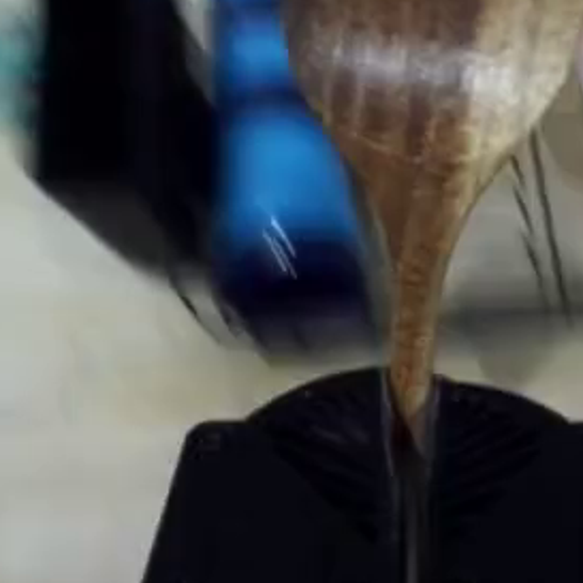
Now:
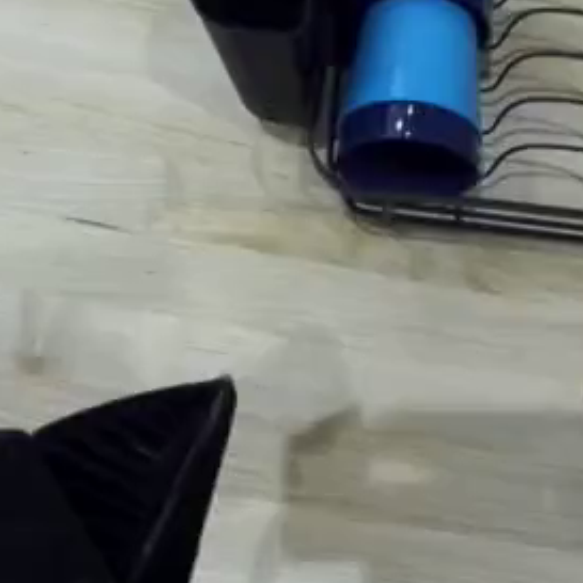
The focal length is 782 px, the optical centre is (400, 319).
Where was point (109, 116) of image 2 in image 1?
[12, 306]
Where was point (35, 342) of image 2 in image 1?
out of view
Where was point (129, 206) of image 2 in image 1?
[40, 391]
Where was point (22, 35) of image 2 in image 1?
out of view
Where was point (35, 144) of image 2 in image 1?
out of view
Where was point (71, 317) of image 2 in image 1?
out of view
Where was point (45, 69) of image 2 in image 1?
out of view
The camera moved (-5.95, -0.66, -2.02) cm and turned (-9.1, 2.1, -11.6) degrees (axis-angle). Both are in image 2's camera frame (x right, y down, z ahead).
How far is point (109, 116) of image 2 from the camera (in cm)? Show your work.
Same point in image 1: (12, 306)
Lens distortion: small
Corrected for the turn = (12, 306) rotated by (9.1, -2.1, 11.6) degrees = (-10, 95)
Parallax in x = -10 - 109 = -119 px
Pixels from centre = -10 - 400 = -410 px
Depth = (focal length * move right - pixels from centre * move ahead) / parallax = (782 * (-5.95) - (-410) * (-2.02)) / (-119) = (-4652.9 - 828.2) / (-119) = -5481.1 / (-119) = 46.1 cm
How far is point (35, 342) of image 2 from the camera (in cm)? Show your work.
Same point in image 1: out of view, so can't triangulate
Depth by eye: about 43.3 cm
